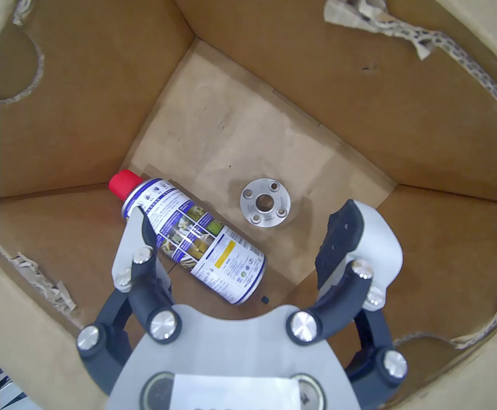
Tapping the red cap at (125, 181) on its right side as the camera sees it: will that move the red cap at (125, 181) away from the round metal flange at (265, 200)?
yes
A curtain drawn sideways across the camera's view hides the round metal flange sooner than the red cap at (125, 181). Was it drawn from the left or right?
right
